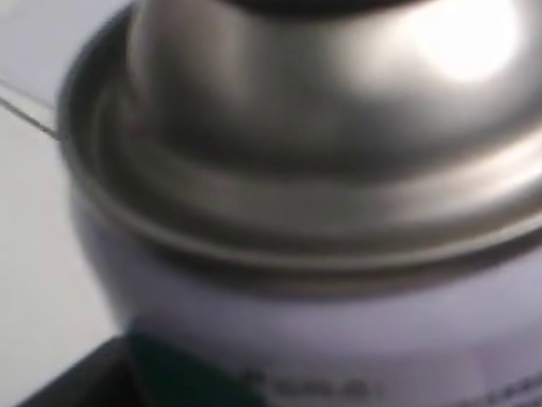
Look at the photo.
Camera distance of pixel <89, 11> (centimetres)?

36.7 cm

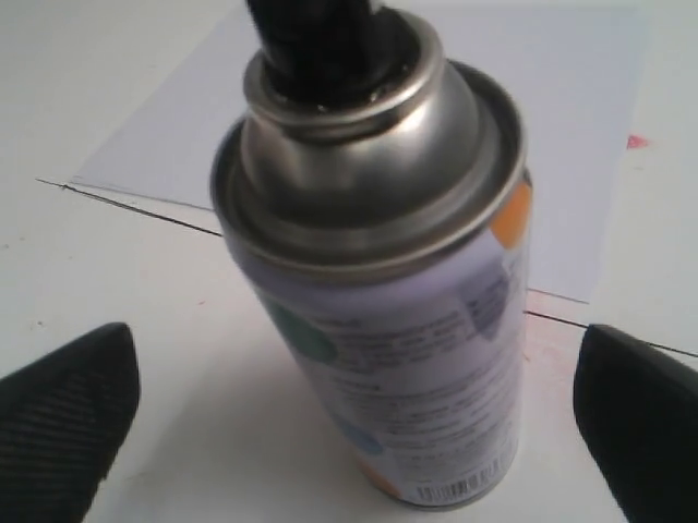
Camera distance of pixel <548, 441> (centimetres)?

18.5 cm

